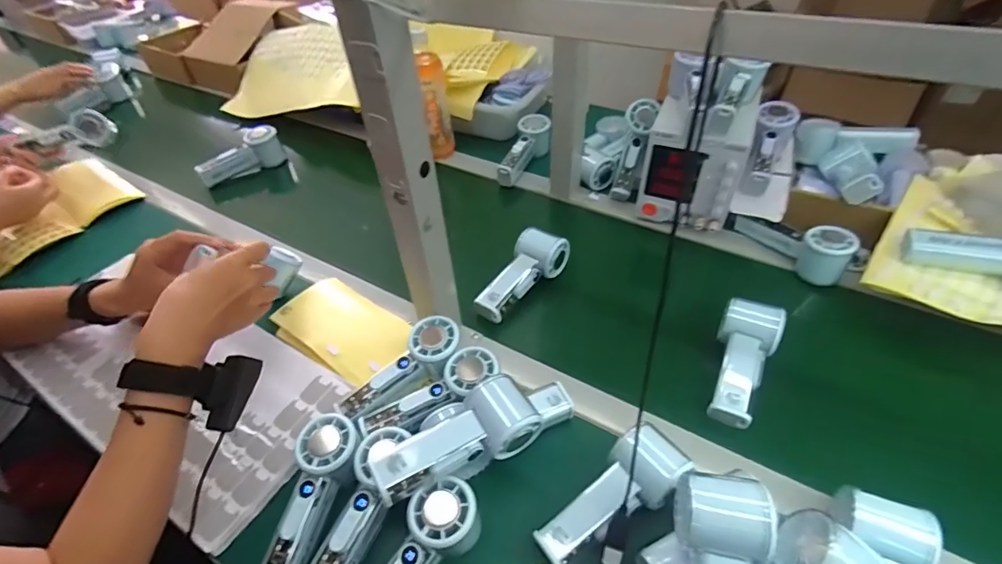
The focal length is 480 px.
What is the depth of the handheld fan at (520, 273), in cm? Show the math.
Edge pixels: (553, 234), (491, 322)
True size ≈ 14.2 cm
Size in pixels = √((553 - 491)² + (322 - 234)²) = 108 px
Depth = focal length · true size / size in pixels = 480 · 14.2 / 108 = 63.1 cm
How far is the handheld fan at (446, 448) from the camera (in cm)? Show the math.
Edge pixels: (382, 501), (526, 397)
True size ≈ 16.0 cm
Size in pixels = √((526 - 382)² + (501 - 397)²) = 178 px
Depth = focal length · true size / size in pixels = 480 · 16.0 / 178 = 43.1 cm
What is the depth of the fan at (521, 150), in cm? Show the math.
Edge pixels: (543, 114), (510, 187)
True size ≈ 14.0 cm
Size in pixels = √((543 - 510)² + (187 - 114)²) = 80 px
Depth = focal length · true size / size in pixels = 480 · 14.0 / 80 = 84.0 cm
